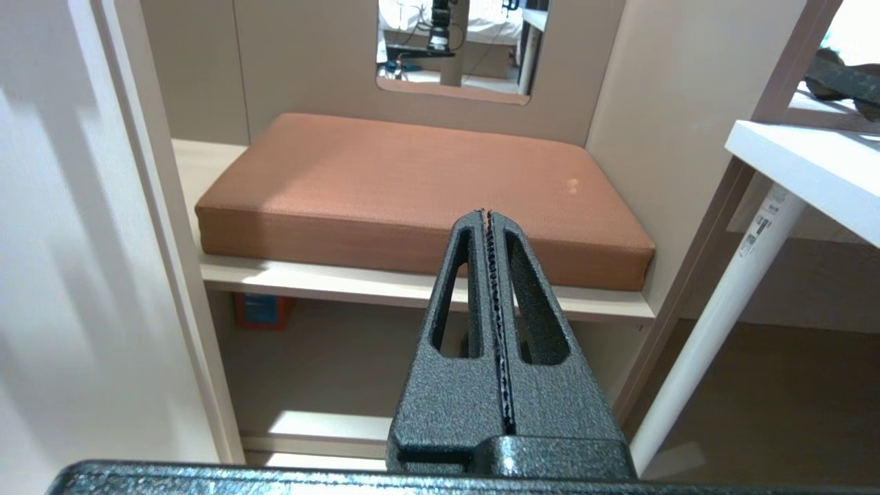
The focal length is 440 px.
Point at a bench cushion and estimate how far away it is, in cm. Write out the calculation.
Location: (346, 193)
Edge pixels: (216, 180), (634, 217)
Size in the image = sqrt((634 - 216)^2 + (217 - 180)^2) = 420 px
True size: about 67.6 cm
Depth = focal length * true size / size in the image = 440 * 67.6 / 420 = 70.8 cm
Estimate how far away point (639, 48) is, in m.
0.805
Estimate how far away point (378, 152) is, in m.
0.841
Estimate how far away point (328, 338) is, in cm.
102.4
